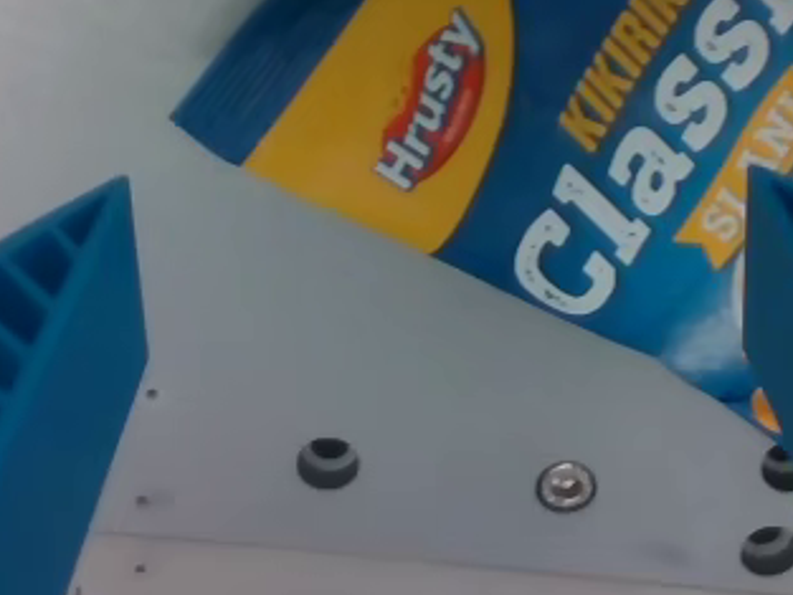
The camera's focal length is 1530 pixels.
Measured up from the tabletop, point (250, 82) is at 3.5 cm.
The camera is 37.8 cm above the tabletop.
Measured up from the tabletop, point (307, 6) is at 3.2 cm.
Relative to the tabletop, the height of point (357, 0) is 3.5 cm.
